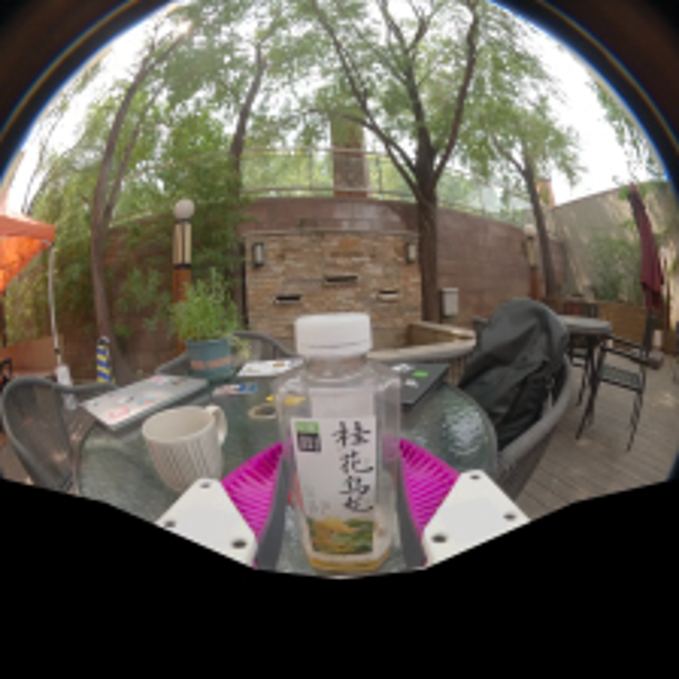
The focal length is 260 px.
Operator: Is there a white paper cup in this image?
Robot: yep
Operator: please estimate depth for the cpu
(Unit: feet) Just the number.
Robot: not found
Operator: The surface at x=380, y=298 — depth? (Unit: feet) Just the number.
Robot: 11.9
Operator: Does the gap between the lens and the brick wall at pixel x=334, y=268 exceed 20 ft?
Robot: nope
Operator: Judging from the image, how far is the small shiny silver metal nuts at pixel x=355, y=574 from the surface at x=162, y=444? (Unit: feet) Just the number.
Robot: no small shiny silver metal nuts in view
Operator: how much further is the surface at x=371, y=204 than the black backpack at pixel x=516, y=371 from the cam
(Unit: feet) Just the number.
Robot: 9.7
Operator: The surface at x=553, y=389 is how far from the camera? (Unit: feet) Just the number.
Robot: 1.4
